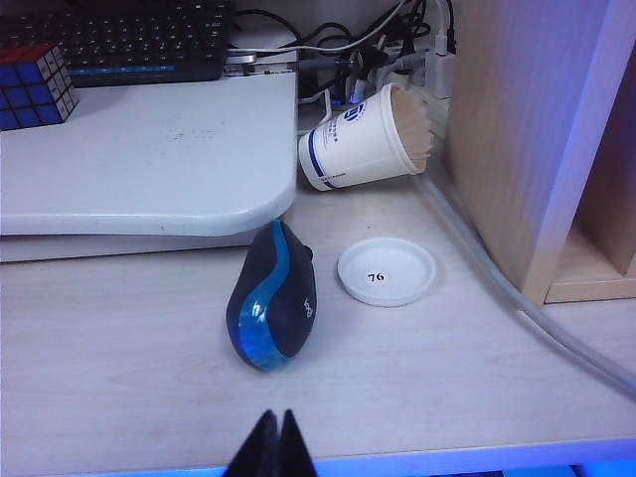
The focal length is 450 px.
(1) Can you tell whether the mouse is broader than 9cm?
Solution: nope
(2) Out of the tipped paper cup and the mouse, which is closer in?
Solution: mouse
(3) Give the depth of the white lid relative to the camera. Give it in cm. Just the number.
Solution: 32.4
